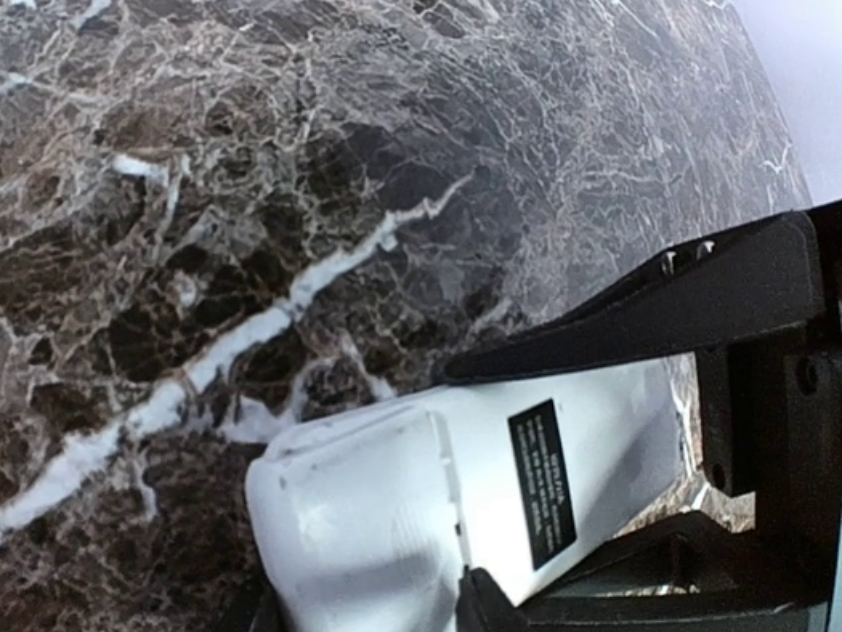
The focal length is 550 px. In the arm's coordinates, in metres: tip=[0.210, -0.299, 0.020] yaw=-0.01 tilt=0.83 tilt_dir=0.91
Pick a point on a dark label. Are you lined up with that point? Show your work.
Dark label: pixel (534, 429)
Going straight down, the gripper lands at: (371, 595)
Error right in the image ≈ 0.039 m
Error up in the image ≈ 0.029 m
Image right, in the arm's axes = (cos(yaw), sin(yaw)) = (cos(-0.01), sin(-0.01)) = (1.000, -0.010)
Image up, in the arm's axes = (-sin(yaw), cos(yaw)) = (0.010, 1.000)
Move = error right × image right + error up × image up = 0.039 × (1.000, -0.010) + 0.029 × (0.010, 1.000) = (0.039, 0.029) m
Target = tip + move = (0.210, -0.299) + (0.039, 0.029) = (0.249, -0.270) m
Length of the move = √(0.039² + 0.029²) = 0.049 m
Lined up (within 0.02 m)? 0.049 ≥ 0.02, so no
